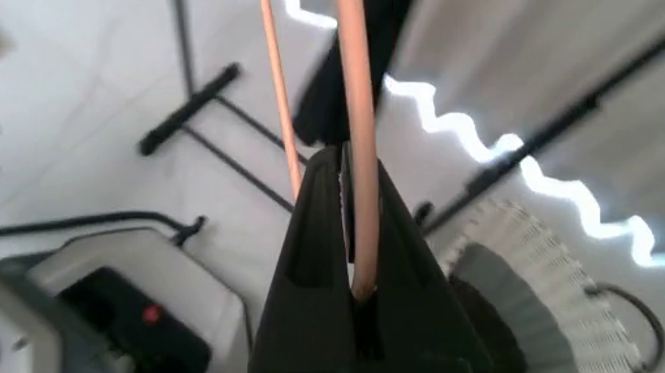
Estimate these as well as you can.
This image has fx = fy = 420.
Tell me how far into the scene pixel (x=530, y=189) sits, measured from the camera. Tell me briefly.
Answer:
Around 1.356 meters.
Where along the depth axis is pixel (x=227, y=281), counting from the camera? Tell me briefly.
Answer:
It's about 1.080 meters away.
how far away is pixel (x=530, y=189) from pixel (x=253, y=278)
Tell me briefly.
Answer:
Close to 0.896 meters.
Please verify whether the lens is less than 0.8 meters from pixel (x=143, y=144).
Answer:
Nope
